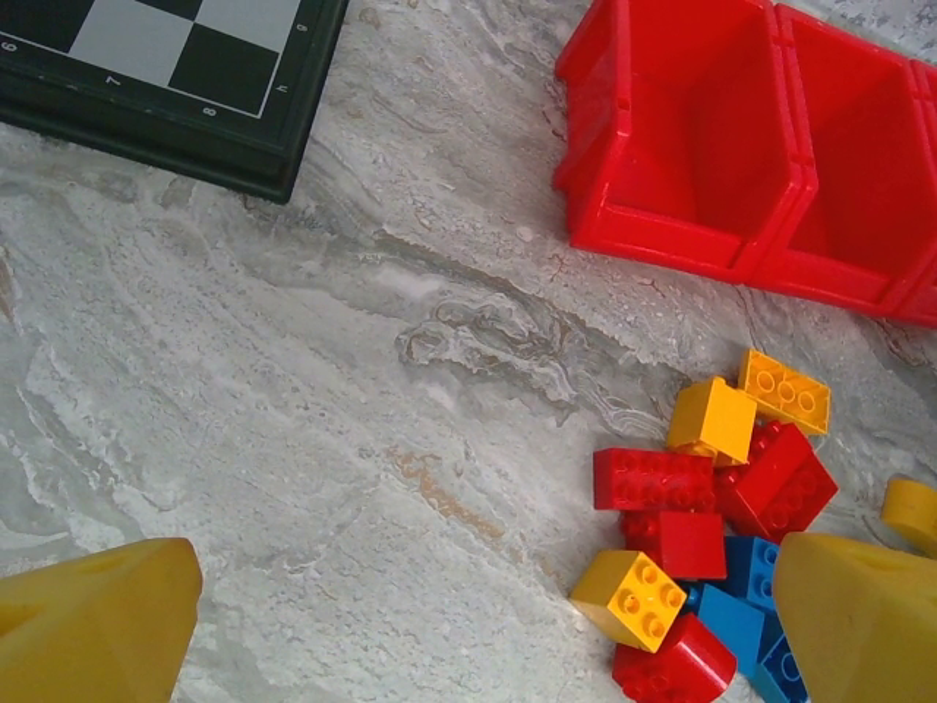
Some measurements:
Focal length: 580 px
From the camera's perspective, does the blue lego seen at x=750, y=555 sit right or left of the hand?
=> Right.
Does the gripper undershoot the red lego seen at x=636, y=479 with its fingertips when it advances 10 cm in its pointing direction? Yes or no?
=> Yes.
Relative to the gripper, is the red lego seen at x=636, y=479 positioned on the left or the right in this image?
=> Right.
